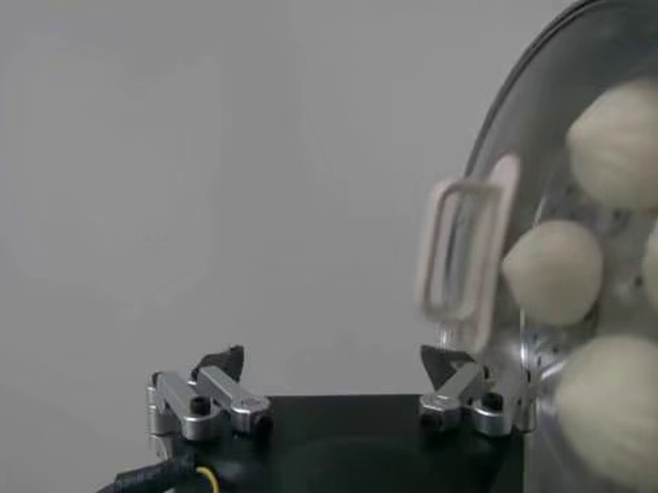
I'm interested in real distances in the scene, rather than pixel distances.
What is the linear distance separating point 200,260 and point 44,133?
253 mm

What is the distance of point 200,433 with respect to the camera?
5.76 inches

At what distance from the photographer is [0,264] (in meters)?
0.55

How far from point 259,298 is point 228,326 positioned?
5.5 centimetres

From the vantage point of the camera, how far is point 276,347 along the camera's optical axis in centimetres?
57.3

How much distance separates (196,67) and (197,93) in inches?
1.23

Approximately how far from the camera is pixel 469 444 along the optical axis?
146 mm

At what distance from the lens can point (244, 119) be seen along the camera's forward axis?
55.2 centimetres

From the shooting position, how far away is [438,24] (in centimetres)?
55.5

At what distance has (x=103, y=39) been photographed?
0.54 m

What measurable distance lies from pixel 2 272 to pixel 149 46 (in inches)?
13.67

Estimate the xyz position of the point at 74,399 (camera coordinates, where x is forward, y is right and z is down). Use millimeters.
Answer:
(564, -338, 203)

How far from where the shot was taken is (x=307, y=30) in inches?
21.53

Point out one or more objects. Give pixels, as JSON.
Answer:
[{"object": "baozi", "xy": [639, 141]}, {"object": "handle", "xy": [467, 256]}]

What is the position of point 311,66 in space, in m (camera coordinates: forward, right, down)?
(0.550, -0.022, -0.225)
